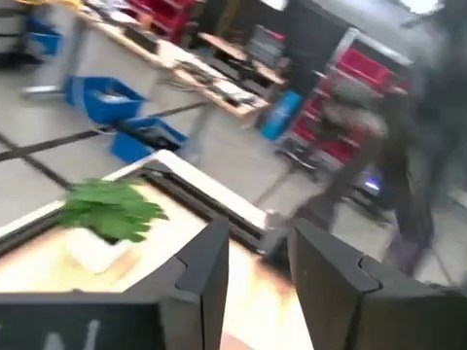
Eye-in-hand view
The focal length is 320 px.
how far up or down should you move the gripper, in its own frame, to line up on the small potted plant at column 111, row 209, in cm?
down 12.0

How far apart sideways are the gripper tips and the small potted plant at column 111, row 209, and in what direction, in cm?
left 16.4

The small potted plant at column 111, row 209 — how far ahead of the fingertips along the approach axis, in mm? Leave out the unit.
266

